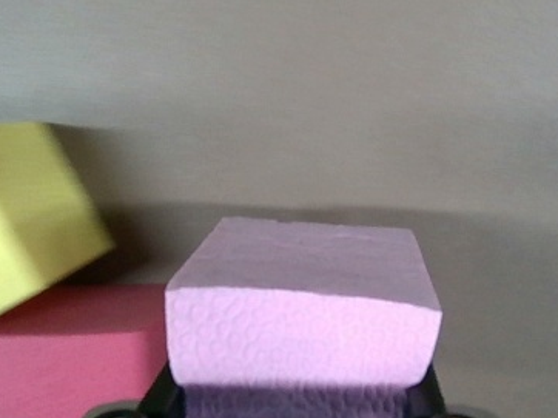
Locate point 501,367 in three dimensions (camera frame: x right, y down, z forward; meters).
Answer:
(0.094, 0.067, 0.248)

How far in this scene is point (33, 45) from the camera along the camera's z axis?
0.811 ft

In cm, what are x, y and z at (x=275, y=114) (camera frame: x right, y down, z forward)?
(-0.1, -3.8, 24.1)

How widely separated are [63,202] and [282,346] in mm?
138

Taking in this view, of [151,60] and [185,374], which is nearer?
[185,374]

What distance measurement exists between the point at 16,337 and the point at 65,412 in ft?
0.096

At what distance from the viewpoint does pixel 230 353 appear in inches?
5.21

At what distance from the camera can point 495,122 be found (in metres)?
0.231

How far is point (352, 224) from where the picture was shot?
0.803 feet

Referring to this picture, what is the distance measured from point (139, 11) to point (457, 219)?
0.502ft

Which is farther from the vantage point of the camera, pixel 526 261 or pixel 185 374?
pixel 526 261

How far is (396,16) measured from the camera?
22.9 centimetres

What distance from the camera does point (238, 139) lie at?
24.4 cm

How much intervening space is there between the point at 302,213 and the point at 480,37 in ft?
0.329

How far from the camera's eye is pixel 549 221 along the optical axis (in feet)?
0.773

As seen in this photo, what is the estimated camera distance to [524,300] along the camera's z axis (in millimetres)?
242

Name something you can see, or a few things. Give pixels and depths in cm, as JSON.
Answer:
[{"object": "pink block", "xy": [304, 307], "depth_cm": 12.8}, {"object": "red block", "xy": [57, 353], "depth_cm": 20.4}]

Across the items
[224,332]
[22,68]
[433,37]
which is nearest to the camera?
[224,332]
